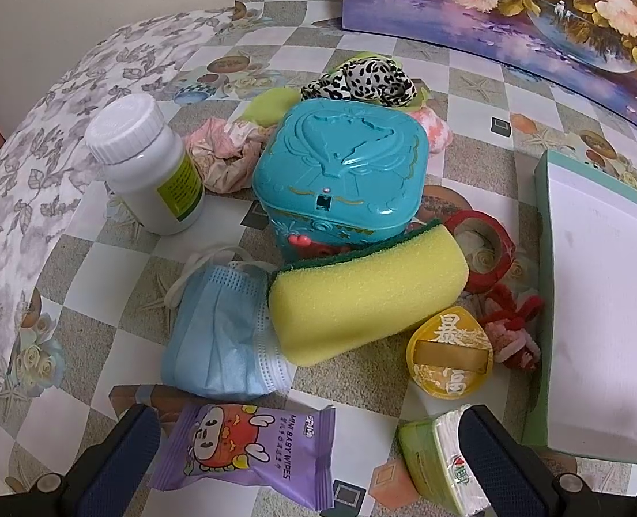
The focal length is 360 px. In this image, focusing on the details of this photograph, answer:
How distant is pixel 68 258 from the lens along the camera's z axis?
25.5 cm

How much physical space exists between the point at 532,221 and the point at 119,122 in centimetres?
29.9

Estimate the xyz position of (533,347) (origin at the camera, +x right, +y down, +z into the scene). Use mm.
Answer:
(131, 49, 181)

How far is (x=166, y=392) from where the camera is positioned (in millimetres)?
199

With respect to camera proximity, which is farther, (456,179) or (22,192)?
(22,192)

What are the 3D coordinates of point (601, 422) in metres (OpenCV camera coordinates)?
(0.199, 0.104, 0.166)

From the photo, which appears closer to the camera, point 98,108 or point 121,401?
point 121,401

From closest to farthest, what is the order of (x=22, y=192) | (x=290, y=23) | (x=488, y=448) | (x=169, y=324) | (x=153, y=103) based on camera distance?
(x=488, y=448) → (x=153, y=103) → (x=169, y=324) → (x=22, y=192) → (x=290, y=23)

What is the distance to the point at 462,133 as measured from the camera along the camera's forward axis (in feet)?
0.956

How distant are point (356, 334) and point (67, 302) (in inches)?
9.23

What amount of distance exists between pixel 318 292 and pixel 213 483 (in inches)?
5.34

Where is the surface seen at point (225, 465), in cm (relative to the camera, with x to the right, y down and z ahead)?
(-4.3, 9.5, 14.0)

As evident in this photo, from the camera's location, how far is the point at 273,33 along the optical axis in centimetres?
40.7

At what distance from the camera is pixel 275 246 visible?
0.805 feet

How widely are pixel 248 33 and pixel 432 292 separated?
0.445 metres

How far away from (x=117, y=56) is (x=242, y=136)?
1.312 feet

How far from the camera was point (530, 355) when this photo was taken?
0.592 feet

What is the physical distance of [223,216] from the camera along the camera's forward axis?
0.261 metres

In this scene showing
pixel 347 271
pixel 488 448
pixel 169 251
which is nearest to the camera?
pixel 488 448

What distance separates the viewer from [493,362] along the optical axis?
197 millimetres

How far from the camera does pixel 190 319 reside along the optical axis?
198mm

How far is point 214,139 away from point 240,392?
19.5cm

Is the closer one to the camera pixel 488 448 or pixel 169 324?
pixel 488 448
